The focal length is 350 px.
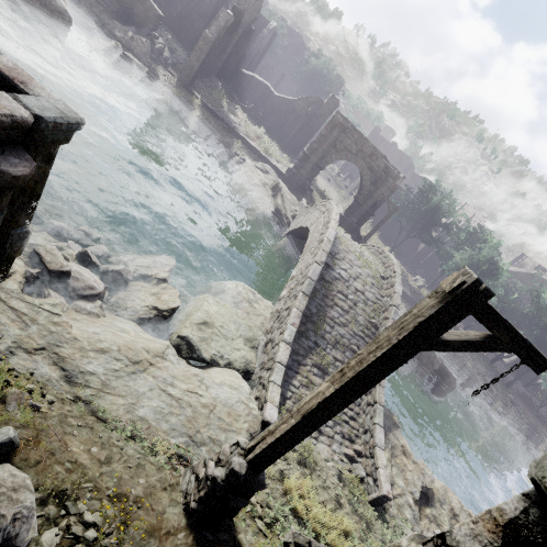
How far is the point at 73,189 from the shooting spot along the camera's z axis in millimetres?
12049

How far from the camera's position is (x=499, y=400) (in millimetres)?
33373

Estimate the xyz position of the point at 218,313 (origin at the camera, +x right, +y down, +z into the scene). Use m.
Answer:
(-1.56, 1.16, 9.99)

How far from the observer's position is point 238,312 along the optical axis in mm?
11582

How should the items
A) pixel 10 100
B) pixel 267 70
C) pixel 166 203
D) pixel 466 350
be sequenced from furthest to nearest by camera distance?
pixel 267 70 > pixel 166 203 > pixel 466 350 > pixel 10 100

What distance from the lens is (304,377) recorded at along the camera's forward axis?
10.4 m

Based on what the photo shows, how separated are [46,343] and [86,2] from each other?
2753cm

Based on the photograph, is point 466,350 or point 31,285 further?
point 31,285

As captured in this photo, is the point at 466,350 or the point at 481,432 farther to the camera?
the point at 481,432

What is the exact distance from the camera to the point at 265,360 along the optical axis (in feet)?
33.1

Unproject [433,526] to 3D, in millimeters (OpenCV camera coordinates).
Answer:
(4845, 7669, 10028)

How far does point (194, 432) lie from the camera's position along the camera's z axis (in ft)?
20.7

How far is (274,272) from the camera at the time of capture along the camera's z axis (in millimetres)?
19451

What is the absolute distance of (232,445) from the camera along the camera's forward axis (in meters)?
4.78

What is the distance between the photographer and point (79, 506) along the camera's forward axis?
12.3 ft

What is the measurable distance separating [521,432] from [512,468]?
939 cm

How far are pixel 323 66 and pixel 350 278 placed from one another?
5992cm

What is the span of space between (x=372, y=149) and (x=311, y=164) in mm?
4854

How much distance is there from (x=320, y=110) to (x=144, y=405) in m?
36.7

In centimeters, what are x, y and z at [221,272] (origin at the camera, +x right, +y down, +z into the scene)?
(-222, 1, 1524)

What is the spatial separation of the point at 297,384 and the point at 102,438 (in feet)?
19.9

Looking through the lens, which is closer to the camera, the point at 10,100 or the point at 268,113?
the point at 10,100

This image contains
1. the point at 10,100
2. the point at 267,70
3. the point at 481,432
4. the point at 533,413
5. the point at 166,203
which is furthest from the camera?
the point at 267,70
